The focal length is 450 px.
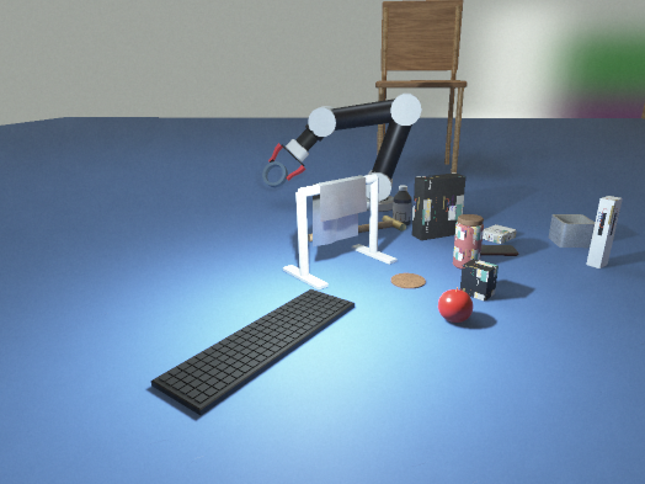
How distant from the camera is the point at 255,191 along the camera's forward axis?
6.920 ft

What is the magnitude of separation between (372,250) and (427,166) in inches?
56.50

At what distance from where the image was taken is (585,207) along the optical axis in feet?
5.748

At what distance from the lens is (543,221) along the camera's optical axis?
160.2 centimetres

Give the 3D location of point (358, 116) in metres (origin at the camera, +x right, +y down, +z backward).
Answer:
(0.137, -0.470, -1.718)

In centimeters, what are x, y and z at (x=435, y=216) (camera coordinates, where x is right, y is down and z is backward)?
(35.7, -8.2, -142.6)

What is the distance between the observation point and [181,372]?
79.2cm

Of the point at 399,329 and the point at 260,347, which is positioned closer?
the point at 260,347

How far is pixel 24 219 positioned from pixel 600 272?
1950 millimetres

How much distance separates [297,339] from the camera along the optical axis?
2.908ft

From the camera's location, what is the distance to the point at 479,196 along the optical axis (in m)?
1.946

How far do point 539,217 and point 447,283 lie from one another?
0.730m

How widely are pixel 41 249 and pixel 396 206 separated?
1.145 metres

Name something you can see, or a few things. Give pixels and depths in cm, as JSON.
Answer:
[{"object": "keyboard", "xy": [249, 351], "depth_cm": 84.6}, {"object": "box", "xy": [437, 205], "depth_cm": 141.6}, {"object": "jar", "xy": [468, 239], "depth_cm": 117.6}]

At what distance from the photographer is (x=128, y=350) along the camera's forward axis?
895 mm

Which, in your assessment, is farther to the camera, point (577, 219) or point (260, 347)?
point (577, 219)

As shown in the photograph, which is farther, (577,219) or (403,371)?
(577,219)

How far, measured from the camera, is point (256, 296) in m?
1.100
